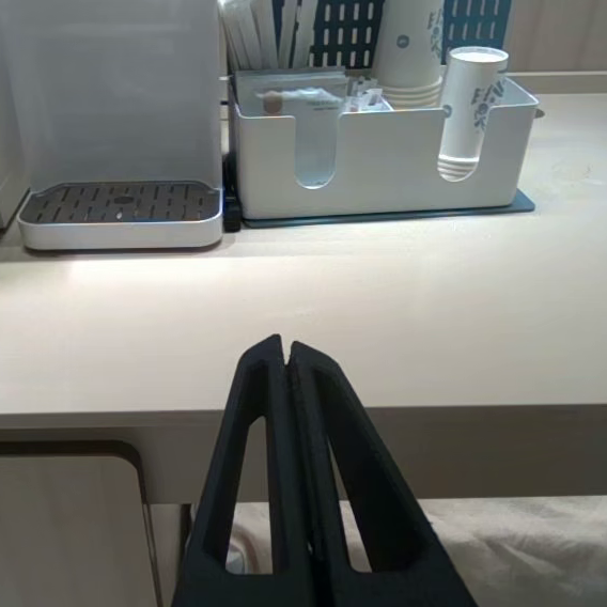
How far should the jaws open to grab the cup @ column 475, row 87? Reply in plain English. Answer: Looks like 0.047 meters.
